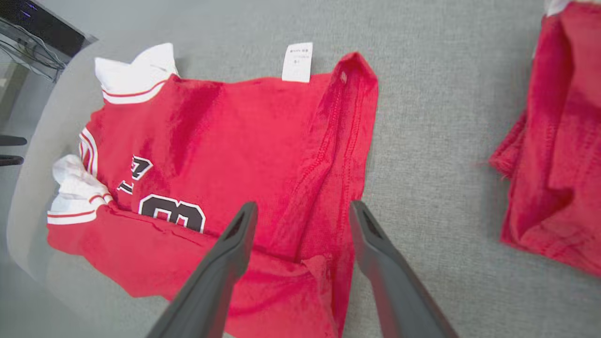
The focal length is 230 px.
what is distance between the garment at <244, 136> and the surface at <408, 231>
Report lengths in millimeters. 154
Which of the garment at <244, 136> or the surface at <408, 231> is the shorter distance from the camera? surface at <408, 231>
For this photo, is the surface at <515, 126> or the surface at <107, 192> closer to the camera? surface at <515, 126>
